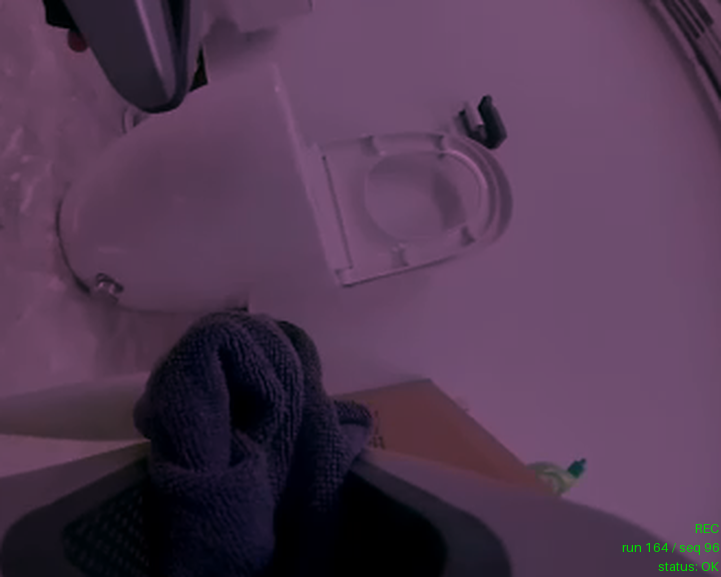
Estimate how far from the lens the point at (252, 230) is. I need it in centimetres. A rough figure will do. It's about 39 cm away.
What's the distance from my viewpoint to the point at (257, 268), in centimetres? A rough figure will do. I'd estimate 45 cm.
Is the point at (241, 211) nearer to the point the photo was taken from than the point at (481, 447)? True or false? True
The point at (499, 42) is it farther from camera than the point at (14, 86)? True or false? True
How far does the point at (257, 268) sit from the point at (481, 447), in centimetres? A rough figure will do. Straight line: 45 cm.
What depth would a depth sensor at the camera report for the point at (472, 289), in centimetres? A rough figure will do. I'd say 110 cm.
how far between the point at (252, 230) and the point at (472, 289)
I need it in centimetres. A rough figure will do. Roughly 87 cm in a straight line.
